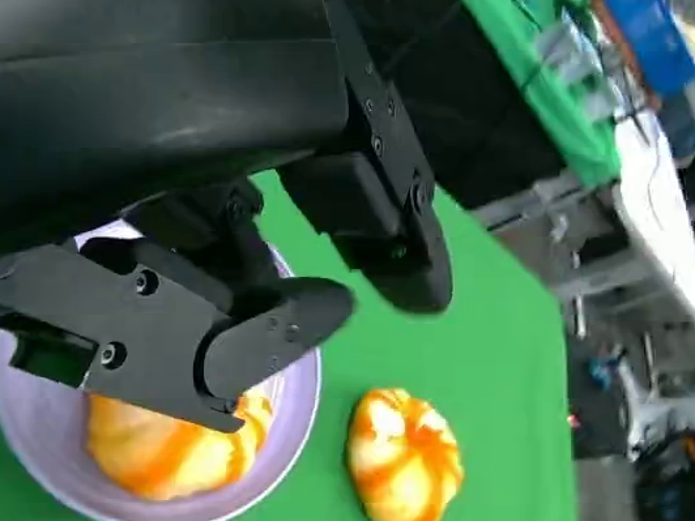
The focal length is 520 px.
1. depth from camera for the spot at [344, 461]
[cm] A rough figure will do. Tell me briefly.
I'd estimate 37cm.
2. depth from camera for the spot at [653, 89]
[cm] A rough figure will do. Tell me briefly.
I'd estimate 90cm.
3. depth from camera for the spot at [653, 440]
[cm] A rough figure will do. Tell me briefly.
I'd estimate 230cm.
4. depth from camera for the spot at [584, 126]
[cm] A rough figure will do. Tell me briefly.
I'd estimate 88cm.
5. depth from camera for the spot at [643, 482]
[cm] A rough figure will do. Tell me briefly.
I'd estimate 226cm.
6. depth from camera for the spot at [661, 18]
[cm] A rough figure will do. Tell me briefly.
I'd estimate 82cm.
7. Report the depth value at the spot at [574, 337]. [cm] A rough figure will do. Tell me briefly.
That's 127cm.
8. distance from the spot at [344, 461] to the spot at [643, 482] in cm? A rough figure will do. Tell me briefly.
About 248cm apart.
